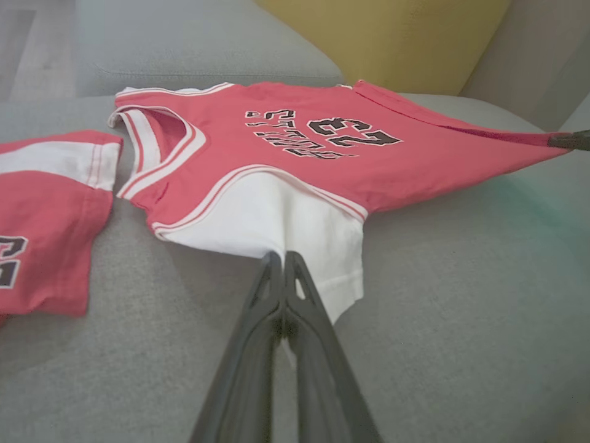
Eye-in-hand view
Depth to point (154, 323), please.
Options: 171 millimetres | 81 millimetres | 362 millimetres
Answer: 171 millimetres
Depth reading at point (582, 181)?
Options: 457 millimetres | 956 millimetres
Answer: 457 millimetres
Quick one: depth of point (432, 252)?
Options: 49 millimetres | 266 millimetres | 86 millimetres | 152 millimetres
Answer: 266 millimetres
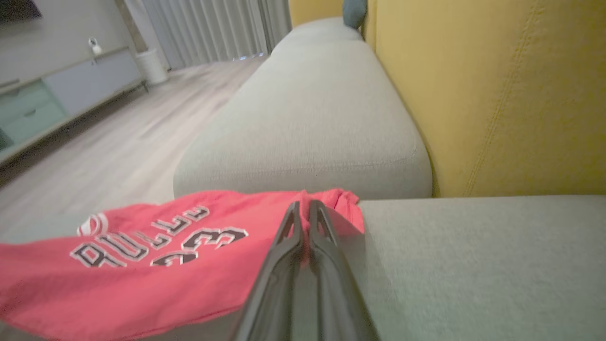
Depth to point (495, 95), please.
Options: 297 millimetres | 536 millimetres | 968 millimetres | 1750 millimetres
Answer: 297 millimetres
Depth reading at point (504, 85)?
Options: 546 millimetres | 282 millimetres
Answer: 282 millimetres
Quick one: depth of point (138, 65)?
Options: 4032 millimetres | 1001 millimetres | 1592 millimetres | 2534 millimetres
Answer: 2534 millimetres
